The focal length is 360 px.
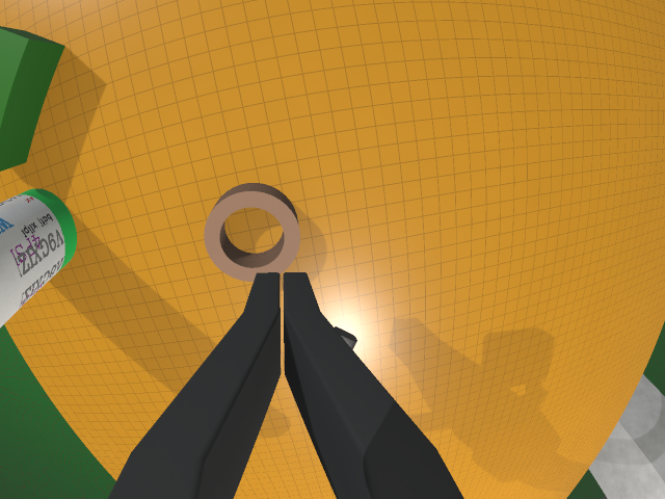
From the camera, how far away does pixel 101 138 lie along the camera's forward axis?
0.513ft

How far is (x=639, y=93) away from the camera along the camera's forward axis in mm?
190

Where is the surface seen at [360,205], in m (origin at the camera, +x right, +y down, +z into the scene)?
(0.015, -0.024, 0.194)

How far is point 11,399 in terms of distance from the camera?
1102 mm

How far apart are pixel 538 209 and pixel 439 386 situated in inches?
5.91

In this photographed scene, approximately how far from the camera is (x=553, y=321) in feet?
0.838

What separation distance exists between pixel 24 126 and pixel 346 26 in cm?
18.0

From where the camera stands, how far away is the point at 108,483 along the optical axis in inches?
55.03

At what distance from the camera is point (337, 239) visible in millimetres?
199

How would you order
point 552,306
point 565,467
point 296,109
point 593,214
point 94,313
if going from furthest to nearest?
1. point 565,467
2. point 552,306
3. point 593,214
4. point 94,313
5. point 296,109

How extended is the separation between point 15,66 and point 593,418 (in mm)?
630

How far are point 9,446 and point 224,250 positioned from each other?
238.3 cm

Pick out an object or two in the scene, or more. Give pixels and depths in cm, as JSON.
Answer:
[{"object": "block", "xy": [5, 98], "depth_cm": 10.8}]

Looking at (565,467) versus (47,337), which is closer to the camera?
(47,337)

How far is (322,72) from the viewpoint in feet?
0.536

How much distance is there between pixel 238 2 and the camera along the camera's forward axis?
0.143 metres

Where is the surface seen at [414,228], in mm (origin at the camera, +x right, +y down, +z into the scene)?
(47, -12, 204)

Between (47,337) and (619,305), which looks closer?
(47,337)
